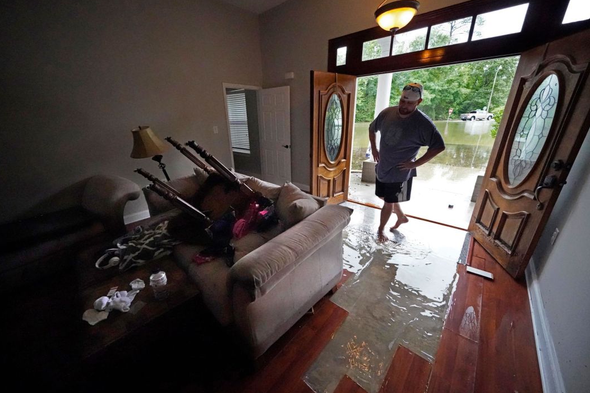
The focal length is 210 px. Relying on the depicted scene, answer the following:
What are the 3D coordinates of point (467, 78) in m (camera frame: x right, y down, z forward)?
(4.95, -3.42, 6.09)

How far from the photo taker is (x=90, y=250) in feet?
5.14

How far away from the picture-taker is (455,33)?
2.09 meters

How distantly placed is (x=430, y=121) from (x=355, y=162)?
3.99 metres

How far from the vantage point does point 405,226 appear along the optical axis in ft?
8.64

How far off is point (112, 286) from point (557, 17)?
3.71 m

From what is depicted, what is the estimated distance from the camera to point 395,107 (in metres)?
2.08

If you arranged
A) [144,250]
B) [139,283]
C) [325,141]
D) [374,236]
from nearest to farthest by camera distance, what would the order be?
[139,283] → [144,250] → [374,236] → [325,141]

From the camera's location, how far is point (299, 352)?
4.22 feet

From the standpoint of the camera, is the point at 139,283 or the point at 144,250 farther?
the point at 144,250

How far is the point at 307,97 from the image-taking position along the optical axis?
11.1 feet

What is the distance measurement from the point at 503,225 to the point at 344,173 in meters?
1.92

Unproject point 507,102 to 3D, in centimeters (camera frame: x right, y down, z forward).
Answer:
(205, -91, 205)

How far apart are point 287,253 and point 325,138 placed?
2.20m

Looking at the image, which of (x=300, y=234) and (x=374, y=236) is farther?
(x=374, y=236)

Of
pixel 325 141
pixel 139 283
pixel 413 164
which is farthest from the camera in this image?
pixel 325 141

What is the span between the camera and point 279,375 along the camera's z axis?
1173 millimetres

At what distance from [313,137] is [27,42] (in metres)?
3.06

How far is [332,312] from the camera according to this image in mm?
1547

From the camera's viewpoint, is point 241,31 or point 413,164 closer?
point 413,164

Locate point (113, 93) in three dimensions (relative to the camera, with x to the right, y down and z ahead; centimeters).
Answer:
(-224, -126, 250)

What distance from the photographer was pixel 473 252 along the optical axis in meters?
2.17

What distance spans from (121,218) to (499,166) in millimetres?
3816
